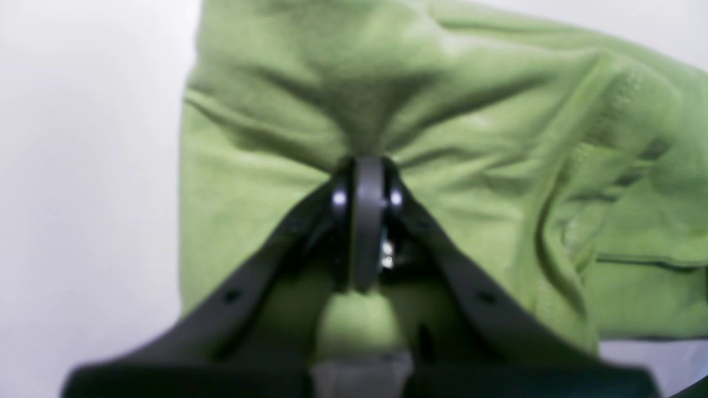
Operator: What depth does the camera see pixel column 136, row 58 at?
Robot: 107 mm
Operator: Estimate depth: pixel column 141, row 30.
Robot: 106 mm
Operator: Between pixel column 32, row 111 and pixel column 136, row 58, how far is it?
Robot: 38 mm
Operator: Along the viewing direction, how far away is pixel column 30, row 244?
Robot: 110 mm
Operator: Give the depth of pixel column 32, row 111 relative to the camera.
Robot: 103 mm
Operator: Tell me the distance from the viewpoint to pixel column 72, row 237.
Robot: 112 mm
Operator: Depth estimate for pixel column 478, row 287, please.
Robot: 66 mm
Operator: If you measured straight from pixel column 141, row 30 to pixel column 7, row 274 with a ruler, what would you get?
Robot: 101 mm
